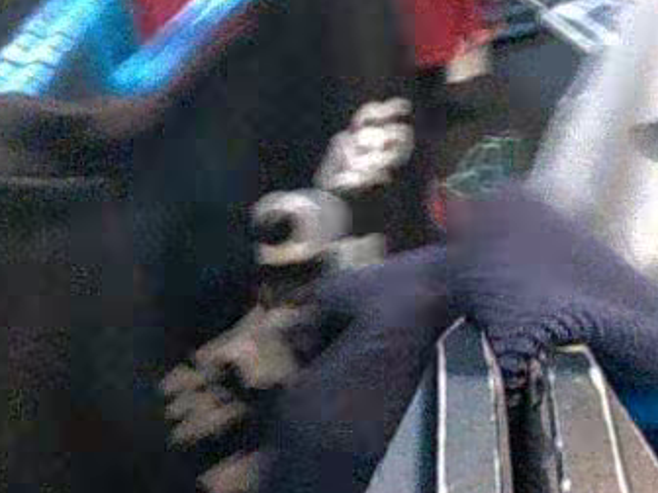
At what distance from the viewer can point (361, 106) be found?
0.324 m

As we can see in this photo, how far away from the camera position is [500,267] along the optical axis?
0.101m

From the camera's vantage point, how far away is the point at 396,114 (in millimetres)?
347

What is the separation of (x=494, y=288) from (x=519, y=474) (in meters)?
0.025

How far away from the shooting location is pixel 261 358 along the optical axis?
310 mm

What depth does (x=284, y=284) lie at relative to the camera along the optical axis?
31.2 centimetres

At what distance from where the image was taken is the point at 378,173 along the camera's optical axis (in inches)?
13.66

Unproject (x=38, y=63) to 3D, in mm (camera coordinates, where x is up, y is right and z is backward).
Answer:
(44, -68, -200)

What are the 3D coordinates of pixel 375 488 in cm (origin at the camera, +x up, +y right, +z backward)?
(-2.3, 0.4, -7.6)

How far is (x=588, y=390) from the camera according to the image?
0.260 feet

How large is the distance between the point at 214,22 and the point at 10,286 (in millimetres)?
97

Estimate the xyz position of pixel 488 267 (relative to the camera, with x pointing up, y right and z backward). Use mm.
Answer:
(-3, 20, -102)

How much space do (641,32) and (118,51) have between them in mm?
365

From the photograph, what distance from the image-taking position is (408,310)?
0.111 metres

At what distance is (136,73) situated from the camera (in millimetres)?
223
